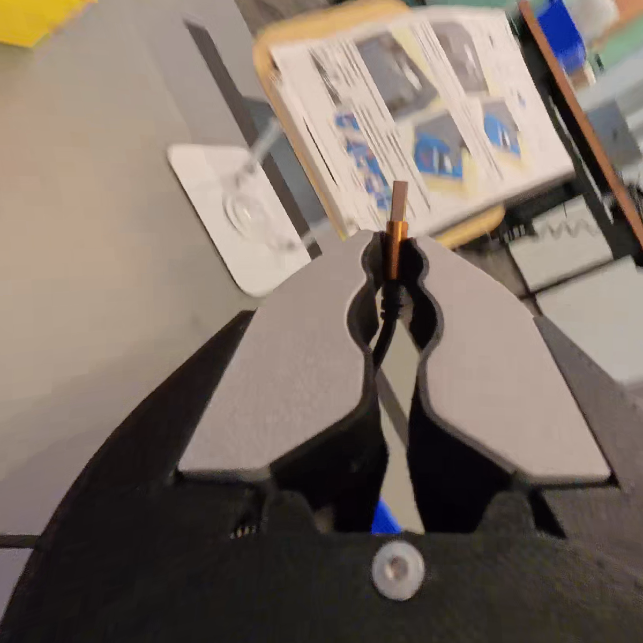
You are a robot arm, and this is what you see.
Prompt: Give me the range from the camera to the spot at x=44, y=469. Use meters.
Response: 0.386m

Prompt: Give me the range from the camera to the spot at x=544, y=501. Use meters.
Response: 0.059m

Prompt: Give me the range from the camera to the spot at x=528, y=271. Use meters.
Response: 4.415m

